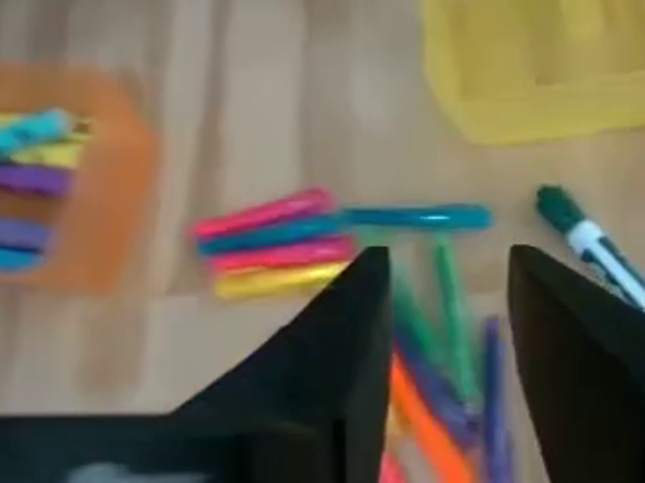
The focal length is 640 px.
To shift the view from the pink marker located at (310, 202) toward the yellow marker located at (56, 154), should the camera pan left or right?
left

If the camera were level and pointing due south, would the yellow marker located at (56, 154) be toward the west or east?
east

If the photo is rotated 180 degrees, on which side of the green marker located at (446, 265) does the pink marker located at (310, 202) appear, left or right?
right

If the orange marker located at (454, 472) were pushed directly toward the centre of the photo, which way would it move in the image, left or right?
left

